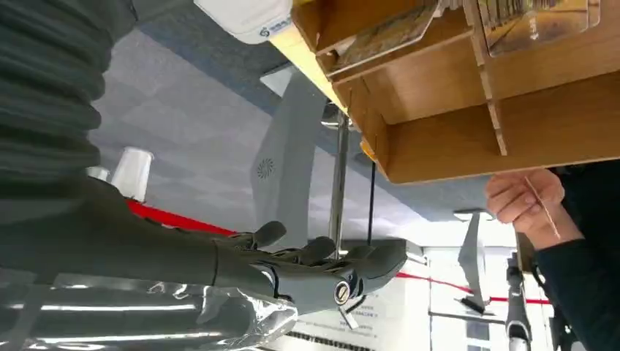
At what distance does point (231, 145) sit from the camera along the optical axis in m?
2.379

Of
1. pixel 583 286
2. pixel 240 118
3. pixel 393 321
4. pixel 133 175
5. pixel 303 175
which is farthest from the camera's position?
pixel 393 321

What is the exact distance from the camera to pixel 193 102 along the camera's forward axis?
1883mm

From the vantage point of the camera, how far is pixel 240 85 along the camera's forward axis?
166.0 cm

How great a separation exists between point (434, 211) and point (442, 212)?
0.306ft

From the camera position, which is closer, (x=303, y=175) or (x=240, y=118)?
(x=303, y=175)

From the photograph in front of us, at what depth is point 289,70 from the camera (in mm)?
1439

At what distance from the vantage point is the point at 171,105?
1955 mm

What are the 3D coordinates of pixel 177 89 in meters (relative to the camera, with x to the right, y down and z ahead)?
(-0.752, -0.497, 1.778)

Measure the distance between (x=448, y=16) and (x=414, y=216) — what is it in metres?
3.796

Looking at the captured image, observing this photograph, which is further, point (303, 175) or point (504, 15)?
point (303, 175)

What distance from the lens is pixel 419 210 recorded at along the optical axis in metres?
3.485

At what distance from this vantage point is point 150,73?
5.535ft

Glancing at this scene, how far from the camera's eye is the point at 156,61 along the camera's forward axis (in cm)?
157.7

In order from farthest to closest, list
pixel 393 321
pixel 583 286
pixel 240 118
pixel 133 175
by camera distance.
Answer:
pixel 393 321 > pixel 133 175 > pixel 240 118 > pixel 583 286

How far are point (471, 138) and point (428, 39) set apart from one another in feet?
0.324

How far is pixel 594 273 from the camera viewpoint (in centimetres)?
58.2

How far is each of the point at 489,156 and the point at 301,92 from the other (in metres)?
1.264

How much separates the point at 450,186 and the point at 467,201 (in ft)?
1.593

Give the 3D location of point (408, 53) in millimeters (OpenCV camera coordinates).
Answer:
(61, -78, 197)

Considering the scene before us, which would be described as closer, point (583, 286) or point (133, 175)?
point (583, 286)

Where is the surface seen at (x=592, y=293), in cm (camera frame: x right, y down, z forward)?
(51.8, 21.3, 57.6)

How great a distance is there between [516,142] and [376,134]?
0.108m
